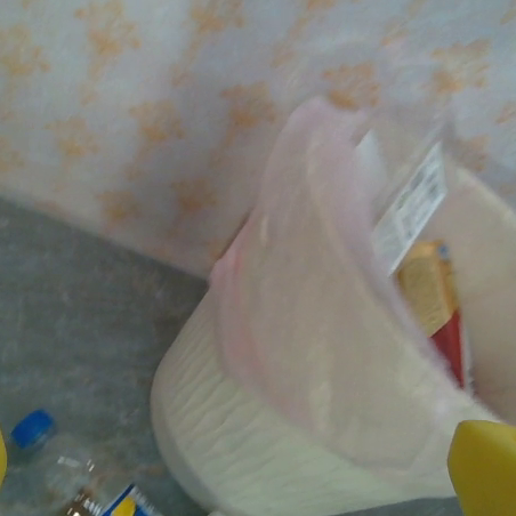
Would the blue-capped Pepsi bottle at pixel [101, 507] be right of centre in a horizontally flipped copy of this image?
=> Yes
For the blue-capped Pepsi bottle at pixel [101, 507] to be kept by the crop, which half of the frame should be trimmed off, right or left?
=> Right
